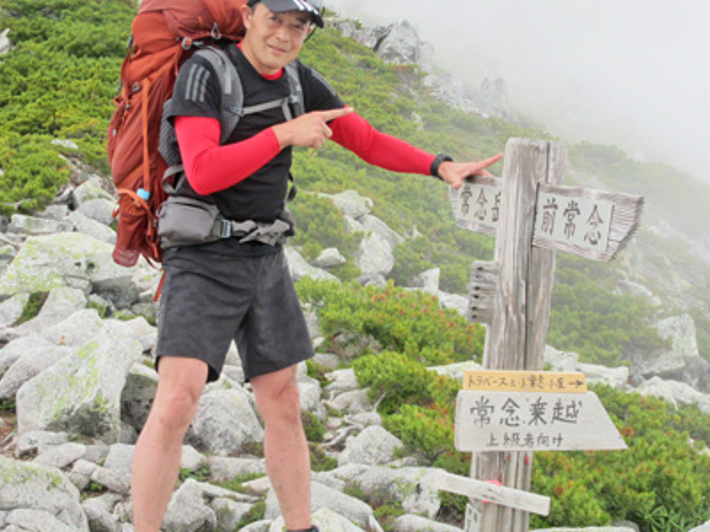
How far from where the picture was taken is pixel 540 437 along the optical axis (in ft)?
9.36

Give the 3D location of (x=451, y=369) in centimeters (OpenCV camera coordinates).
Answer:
(108, 115, 727)

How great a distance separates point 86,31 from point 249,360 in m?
18.3

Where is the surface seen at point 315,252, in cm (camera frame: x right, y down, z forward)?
(-67, -23, 1102)

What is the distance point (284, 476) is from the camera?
11.1ft

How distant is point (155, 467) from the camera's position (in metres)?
2.94

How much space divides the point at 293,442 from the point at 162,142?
5.35ft

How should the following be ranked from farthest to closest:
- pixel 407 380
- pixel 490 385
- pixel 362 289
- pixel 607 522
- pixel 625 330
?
1. pixel 625 330
2. pixel 362 289
3. pixel 407 380
4. pixel 607 522
5. pixel 490 385

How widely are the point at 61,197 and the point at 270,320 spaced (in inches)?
336

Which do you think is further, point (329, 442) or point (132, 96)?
point (329, 442)

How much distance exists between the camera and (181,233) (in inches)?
115

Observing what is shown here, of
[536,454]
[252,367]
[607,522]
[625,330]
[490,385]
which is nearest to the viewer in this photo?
[490,385]

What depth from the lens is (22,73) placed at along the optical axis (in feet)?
54.0

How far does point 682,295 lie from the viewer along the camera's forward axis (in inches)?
718

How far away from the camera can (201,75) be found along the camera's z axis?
2.84 meters

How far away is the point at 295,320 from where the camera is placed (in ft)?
11.0

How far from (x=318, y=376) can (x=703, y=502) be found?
12.9 ft

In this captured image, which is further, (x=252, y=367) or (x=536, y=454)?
(x=536, y=454)

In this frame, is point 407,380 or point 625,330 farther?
point 625,330

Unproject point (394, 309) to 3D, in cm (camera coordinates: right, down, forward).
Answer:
(53, 56, 851)

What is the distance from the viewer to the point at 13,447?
195 inches

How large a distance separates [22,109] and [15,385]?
1033 centimetres

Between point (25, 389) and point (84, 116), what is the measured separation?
32.4 ft
